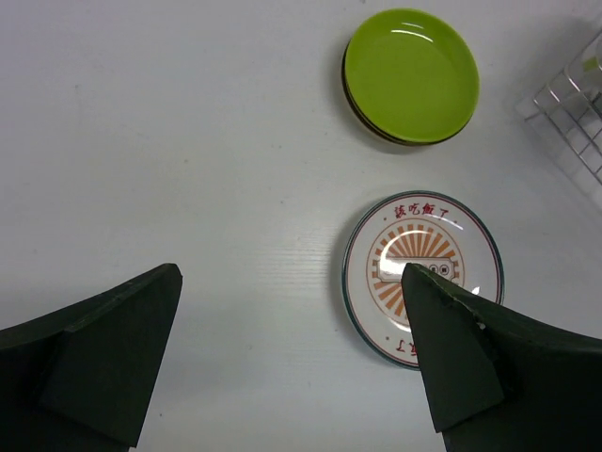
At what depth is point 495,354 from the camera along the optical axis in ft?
0.255

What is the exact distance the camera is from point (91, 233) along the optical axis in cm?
32.8

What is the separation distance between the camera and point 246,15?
38.2 centimetres

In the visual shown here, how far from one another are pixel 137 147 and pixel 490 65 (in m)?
0.410

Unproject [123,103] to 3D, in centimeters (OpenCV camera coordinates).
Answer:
(-17.1, -12.2, 34.7)

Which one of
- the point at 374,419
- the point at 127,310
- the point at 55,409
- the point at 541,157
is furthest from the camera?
the point at 541,157

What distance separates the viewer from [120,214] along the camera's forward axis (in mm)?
334

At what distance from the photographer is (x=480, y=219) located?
387 millimetres

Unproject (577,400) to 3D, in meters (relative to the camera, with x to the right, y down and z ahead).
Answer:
(0.042, 0.026, 0.056)

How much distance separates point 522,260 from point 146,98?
17.13 inches

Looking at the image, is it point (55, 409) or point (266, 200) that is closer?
point (55, 409)

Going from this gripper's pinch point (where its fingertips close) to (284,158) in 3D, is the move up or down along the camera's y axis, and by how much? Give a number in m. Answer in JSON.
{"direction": "up", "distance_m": 0.089}

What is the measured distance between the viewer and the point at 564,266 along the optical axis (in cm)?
42.3

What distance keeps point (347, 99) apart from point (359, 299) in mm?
203

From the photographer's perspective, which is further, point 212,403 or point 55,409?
point 212,403

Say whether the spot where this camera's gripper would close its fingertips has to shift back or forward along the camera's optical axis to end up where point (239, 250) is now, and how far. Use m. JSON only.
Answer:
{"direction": "forward", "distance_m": 0.202}

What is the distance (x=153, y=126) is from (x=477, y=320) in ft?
1.126

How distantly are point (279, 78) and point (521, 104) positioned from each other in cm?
29.4

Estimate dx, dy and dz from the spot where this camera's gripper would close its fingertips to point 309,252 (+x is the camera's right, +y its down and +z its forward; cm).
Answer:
(1.2, 0.5, 21.6)

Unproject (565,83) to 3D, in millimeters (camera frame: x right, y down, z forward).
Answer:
(330, -186, 457)

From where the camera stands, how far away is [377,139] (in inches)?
15.56

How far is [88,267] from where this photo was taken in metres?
0.324

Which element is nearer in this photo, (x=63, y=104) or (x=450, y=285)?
(x=450, y=285)

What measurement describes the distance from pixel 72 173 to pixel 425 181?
35.0cm

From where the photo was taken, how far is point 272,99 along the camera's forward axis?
14.83 inches

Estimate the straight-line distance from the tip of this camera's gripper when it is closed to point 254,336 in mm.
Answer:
216

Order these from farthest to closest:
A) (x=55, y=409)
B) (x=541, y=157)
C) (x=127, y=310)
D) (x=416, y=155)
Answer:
(x=541, y=157) → (x=416, y=155) → (x=127, y=310) → (x=55, y=409)
